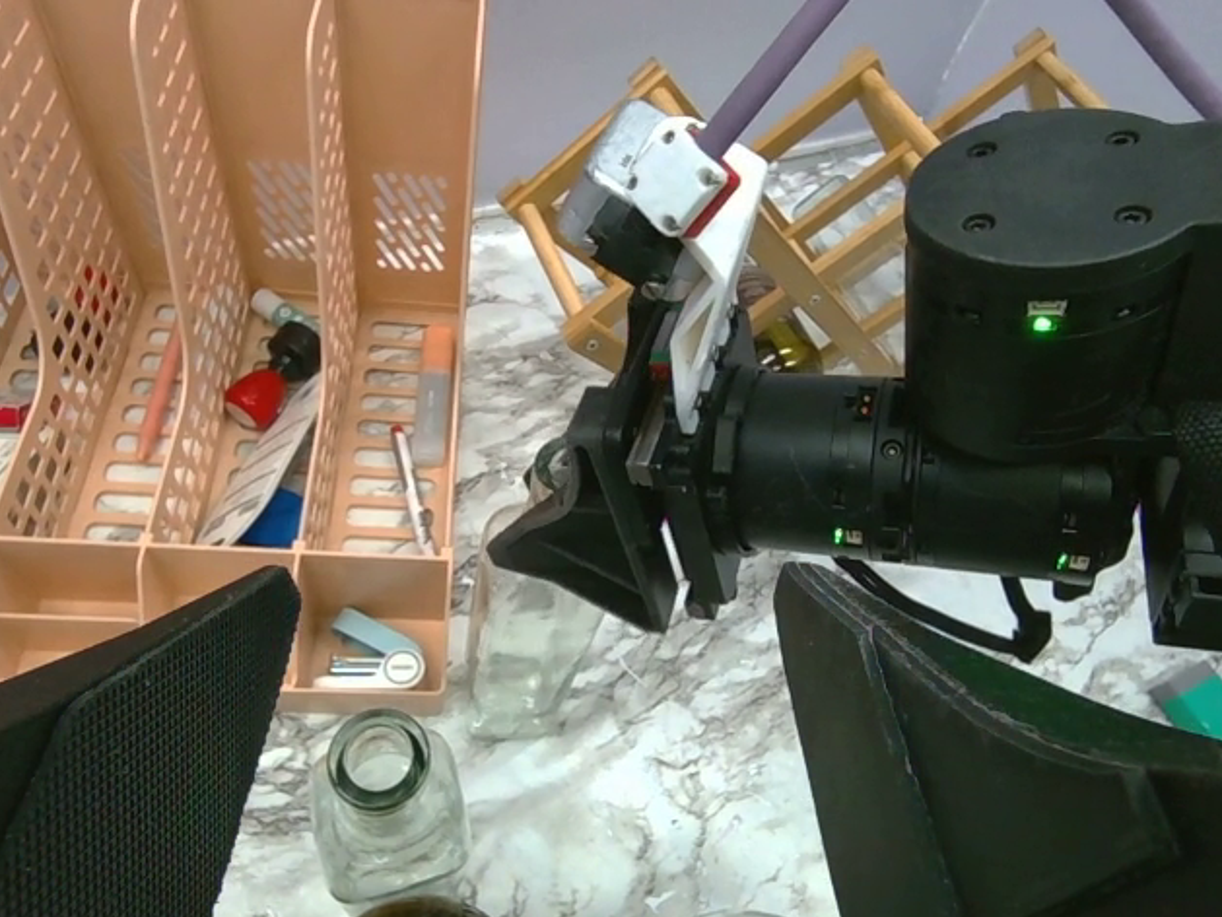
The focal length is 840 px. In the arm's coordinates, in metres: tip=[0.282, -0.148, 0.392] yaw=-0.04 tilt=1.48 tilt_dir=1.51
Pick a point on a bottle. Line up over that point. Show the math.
Bottle: pixel (387, 797)
Spot straight below the gripper: (457, 905)
Error right in the image ≈ -0.029 m
Error up in the image ≈ -0.008 m (measured parallel to the ground, though from here the point appears above the landing spot)
Image right, in the arm's axes = (cos(yaw), sin(yaw)) = (cos(-0.04), sin(-0.04)) = (0.999, -0.040)
Image up, in the arm's axes = (-sin(yaw), cos(yaw)) = (0.040, 0.999)
Move = error right × image right + error up × image up = -0.029 × (0.999, -0.040) + (-0.008) × (0.040, 0.999) = (-0.029, -0.007) m
Target = tip + move = (0.282, -0.148) + (-0.029, -0.007) = (0.253, -0.155) m
Distance to move = √((-0.029)² + (-0.007)²) = 0.030 m
Lined up before the move (within 0.02 m)? 0.030 ≥ 0.02, so no
